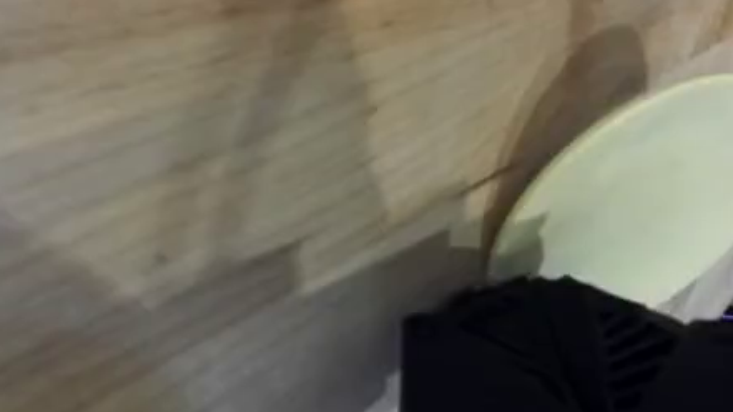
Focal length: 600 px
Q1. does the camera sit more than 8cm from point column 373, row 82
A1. Yes

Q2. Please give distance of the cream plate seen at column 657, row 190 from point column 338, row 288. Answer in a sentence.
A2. The actual distance between the cream plate seen at column 657, row 190 and point column 338, row 288 is close to 11.5cm.

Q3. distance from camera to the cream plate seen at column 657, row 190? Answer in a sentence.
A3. The z-distance from the camera to the cream plate seen at column 657, row 190 is 19.2cm.

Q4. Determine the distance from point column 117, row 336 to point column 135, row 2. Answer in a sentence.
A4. As the crow flies, point column 117, row 336 to point column 135, row 2 is 5.2cm.

